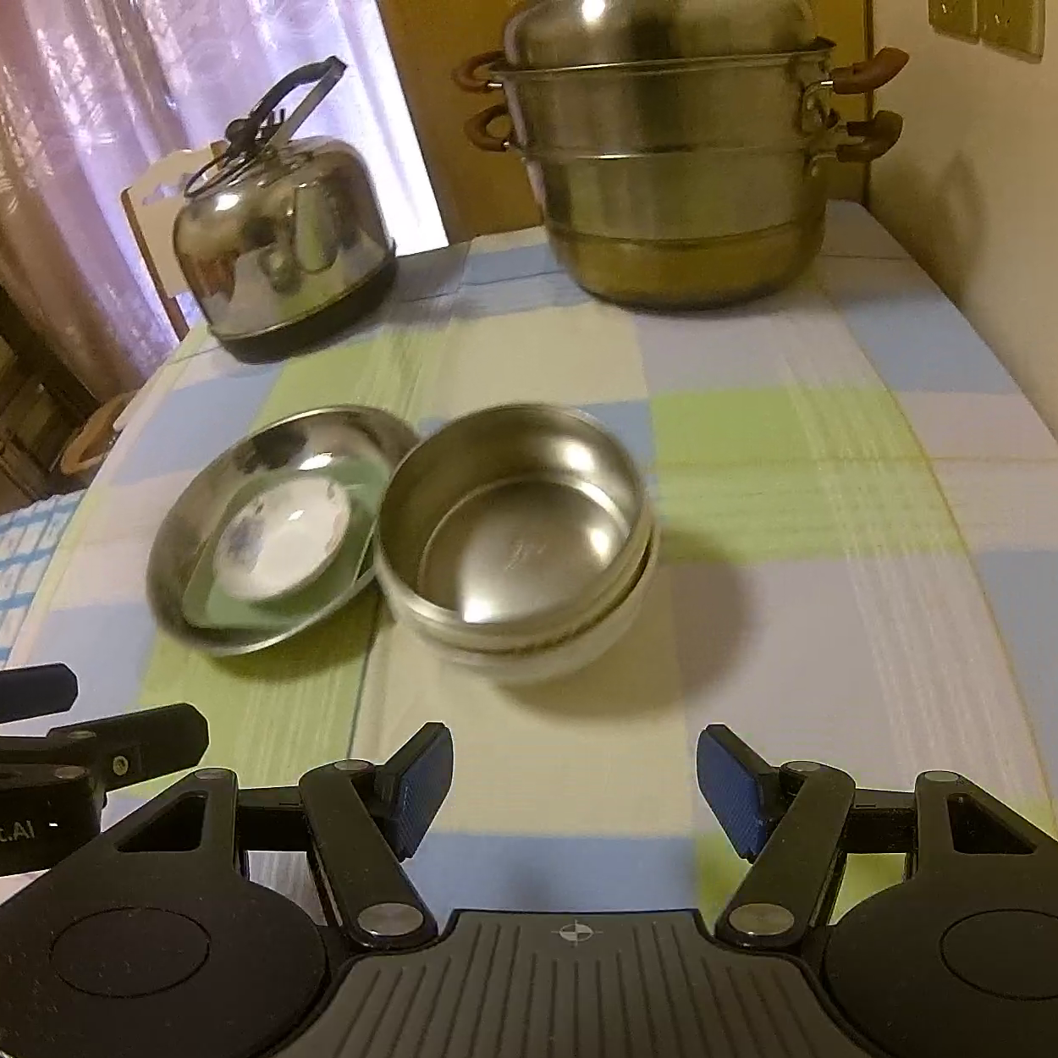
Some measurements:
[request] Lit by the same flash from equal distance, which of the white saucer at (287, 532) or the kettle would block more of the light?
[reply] the kettle
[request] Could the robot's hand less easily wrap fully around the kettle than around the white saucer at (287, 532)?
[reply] yes
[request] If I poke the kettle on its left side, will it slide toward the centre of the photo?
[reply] yes
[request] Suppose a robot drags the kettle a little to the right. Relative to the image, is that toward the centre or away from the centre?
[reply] toward the centre
